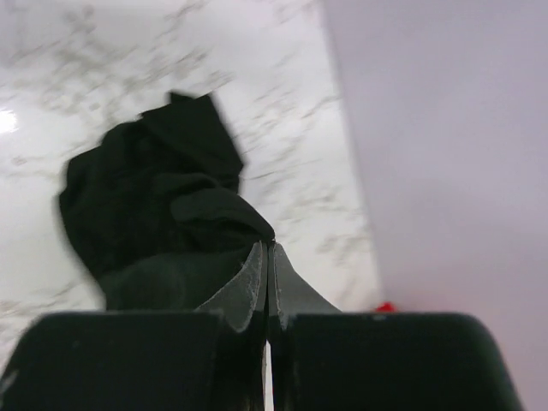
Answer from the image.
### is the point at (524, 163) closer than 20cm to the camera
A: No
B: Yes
A: No

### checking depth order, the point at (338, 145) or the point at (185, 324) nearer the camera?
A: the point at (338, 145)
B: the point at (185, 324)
B: the point at (185, 324)

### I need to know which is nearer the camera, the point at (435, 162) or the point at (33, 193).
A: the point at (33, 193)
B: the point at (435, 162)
A: the point at (33, 193)

